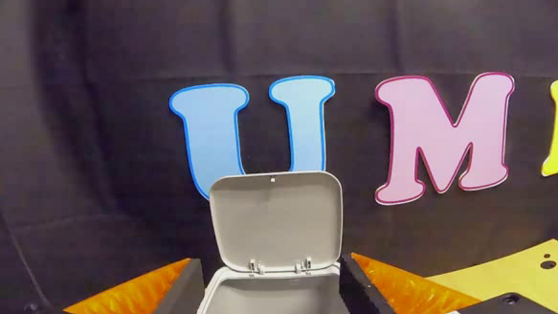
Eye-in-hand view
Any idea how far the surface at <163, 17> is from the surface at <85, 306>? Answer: 64.9 cm.
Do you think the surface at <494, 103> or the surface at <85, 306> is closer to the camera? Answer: The surface at <85, 306>.
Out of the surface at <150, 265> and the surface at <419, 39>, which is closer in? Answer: The surface at <419, 39>.
